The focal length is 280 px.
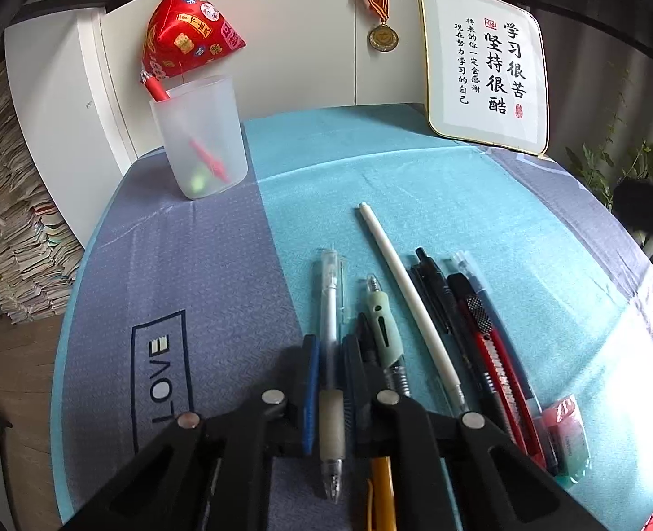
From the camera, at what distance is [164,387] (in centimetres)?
11.2

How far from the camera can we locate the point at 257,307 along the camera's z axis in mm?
144

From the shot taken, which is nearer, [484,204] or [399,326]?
[399,326]

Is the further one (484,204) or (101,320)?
(484,204)

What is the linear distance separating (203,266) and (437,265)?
144 millimetres

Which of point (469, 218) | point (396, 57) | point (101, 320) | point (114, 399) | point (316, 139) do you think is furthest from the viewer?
point (396, 57)

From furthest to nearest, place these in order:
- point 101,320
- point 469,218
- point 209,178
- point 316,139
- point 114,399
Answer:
point 316,139 > point 209,178 > point 469,218 > point 101,320 > point 114,399

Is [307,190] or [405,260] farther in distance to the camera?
[307,190]

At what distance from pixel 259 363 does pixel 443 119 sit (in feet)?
1.056

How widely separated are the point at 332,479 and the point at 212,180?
223 millimetres

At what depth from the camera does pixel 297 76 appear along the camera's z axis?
478mm

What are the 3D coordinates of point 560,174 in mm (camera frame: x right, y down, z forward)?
(309, -125, 251)

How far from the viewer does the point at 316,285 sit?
0.500 ft

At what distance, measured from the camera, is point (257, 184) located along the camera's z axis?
0.224 meters

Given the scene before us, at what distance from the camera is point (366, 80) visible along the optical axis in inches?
20.29

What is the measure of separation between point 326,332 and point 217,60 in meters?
0.561

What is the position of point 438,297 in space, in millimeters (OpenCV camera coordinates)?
(59, 17, 137)

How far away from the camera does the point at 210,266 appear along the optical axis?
16.4cm

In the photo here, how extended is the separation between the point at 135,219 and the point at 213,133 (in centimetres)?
10.7

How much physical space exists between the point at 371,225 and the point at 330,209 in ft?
0.120

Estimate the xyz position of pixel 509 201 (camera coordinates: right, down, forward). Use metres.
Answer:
(0.164, -0.060, 0.205)

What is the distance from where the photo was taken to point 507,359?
0.108 m

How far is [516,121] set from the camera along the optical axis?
0.263 m
